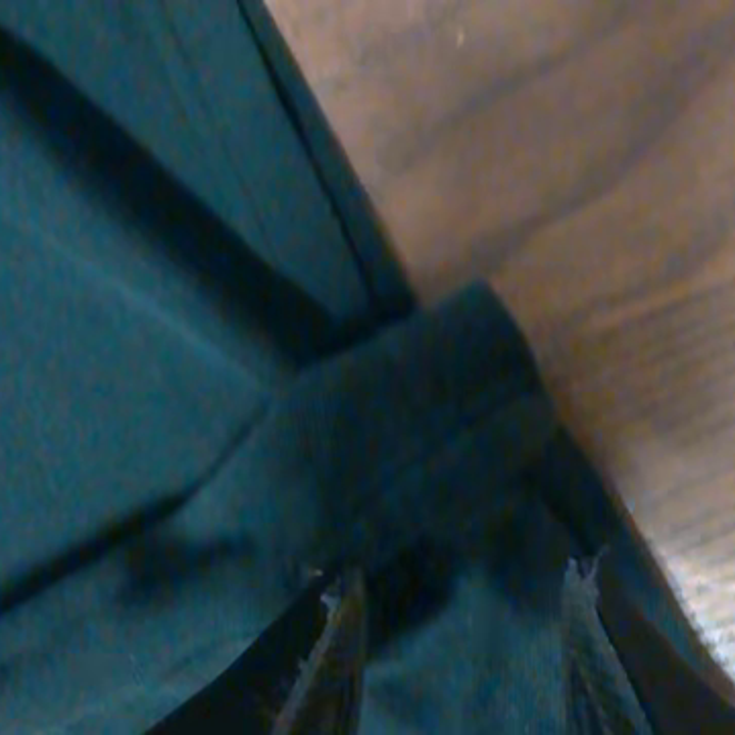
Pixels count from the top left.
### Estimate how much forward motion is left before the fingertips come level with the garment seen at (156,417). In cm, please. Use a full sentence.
Projected onto the approach axis, the distance from the fingertips to the garment seen at (156,417) comes to 4.6 cm.

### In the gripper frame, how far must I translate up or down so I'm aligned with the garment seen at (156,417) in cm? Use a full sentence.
In the tool frame, the up-or-down offset from the tool line to the garment seen at (156,417) is 0.5 cm up.

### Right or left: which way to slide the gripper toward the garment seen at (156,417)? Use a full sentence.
In the photo, the garment seen at (156,417) is found to the left of the gripper.

